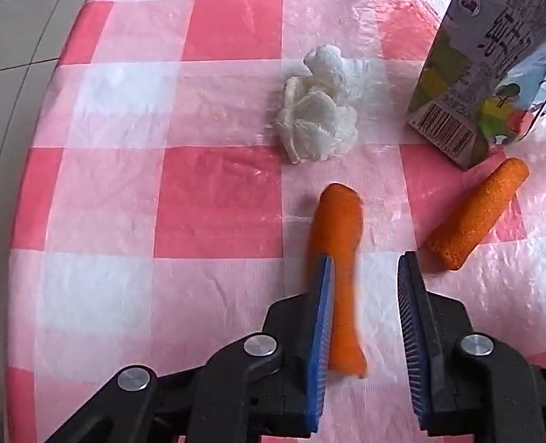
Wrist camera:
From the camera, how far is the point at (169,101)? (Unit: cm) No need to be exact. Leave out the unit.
20
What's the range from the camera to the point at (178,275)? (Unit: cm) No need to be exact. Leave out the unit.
17
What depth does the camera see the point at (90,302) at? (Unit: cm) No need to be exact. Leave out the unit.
16
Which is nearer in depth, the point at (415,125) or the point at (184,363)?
point at (184,363)
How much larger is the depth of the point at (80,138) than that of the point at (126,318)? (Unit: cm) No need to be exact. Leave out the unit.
3
